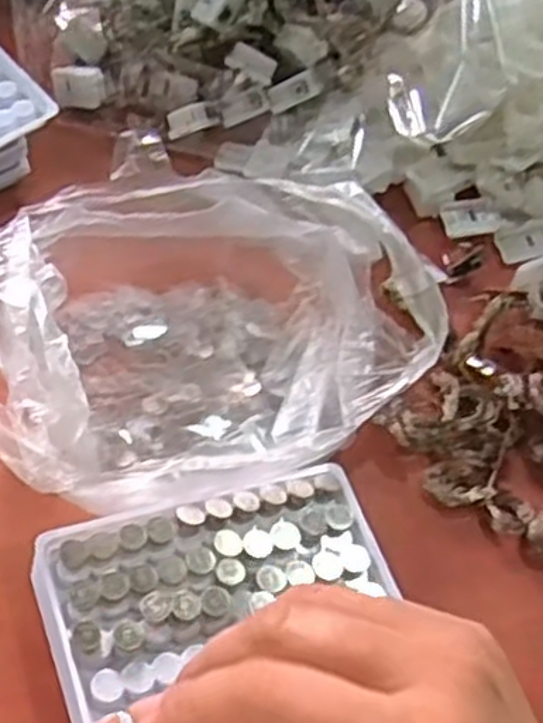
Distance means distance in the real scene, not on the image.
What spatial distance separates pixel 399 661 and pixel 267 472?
0.157 metres

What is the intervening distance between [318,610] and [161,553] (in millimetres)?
120

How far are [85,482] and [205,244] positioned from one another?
0.161m

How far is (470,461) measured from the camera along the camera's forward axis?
0.423 meters

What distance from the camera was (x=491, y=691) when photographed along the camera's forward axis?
0.231m

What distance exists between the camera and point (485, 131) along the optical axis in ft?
1.664

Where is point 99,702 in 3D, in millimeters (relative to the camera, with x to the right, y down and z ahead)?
(-61, 122, 313)

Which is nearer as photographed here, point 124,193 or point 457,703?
point 457,703

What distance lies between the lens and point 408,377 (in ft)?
1.302

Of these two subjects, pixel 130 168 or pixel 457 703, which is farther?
pixel 130 168

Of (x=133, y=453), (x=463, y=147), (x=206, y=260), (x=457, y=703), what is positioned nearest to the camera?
(x=457, y=703)

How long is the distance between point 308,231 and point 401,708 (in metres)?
0.254

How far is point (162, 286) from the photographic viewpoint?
461mm

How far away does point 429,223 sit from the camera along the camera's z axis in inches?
20.20

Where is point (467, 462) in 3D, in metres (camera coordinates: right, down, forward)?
(0.085, 0.046, 0.422)

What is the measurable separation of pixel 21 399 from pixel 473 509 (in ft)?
0.667

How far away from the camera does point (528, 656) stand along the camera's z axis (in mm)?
382

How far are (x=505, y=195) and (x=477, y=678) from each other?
0.333 meters

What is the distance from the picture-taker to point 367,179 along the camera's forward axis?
50.2 centimetres

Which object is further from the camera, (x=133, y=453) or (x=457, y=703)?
(x=133, y=453)

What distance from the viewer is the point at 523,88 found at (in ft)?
1.671

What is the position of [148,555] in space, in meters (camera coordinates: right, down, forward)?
(-0.047, 0.076, 0.347)

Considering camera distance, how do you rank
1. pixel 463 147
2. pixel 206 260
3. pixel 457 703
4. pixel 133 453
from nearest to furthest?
pixel 457 703 < pixel 133 453 < pixel 206 260 < pixel 463 147
